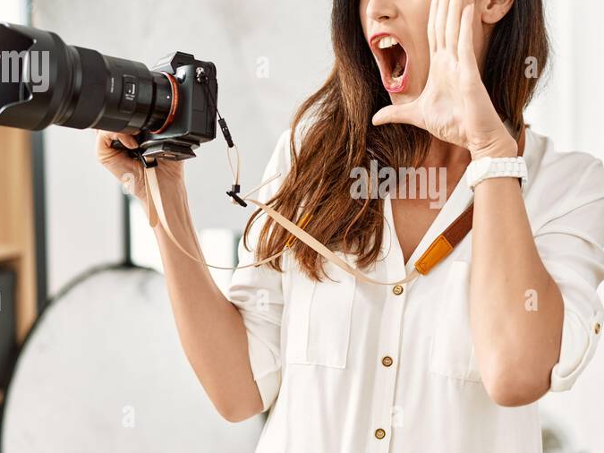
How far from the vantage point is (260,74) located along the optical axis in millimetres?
1877

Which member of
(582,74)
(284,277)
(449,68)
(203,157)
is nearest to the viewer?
(449,68)

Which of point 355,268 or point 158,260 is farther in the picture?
point 158,260

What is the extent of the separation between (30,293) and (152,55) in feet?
2.00

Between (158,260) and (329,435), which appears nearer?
(329,435)

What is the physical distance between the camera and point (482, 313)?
903 millimetres

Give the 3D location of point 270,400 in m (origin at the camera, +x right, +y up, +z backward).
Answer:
(-0.04, -0.21, -1.11)

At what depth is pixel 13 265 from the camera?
213 cm

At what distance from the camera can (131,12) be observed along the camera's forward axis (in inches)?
76.1

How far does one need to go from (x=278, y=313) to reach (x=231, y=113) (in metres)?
0.86

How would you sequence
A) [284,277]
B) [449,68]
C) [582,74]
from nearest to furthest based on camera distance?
1. [449,68]
2. [284,277]
3. [582,74]

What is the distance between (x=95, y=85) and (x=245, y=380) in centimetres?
38

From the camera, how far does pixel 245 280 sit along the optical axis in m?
1.10

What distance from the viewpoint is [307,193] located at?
1097 mm

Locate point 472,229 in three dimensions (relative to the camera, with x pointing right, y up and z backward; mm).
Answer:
(186, -3, -1004)

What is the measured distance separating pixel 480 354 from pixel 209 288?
1.06 feet

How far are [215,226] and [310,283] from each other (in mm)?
909

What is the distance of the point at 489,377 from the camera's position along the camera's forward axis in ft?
2.96

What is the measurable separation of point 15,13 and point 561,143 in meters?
1.36

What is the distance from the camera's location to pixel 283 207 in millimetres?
1103

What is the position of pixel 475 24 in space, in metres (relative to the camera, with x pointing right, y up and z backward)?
(0.20, 0.23, -1.07)

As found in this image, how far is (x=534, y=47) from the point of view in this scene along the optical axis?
1.08m
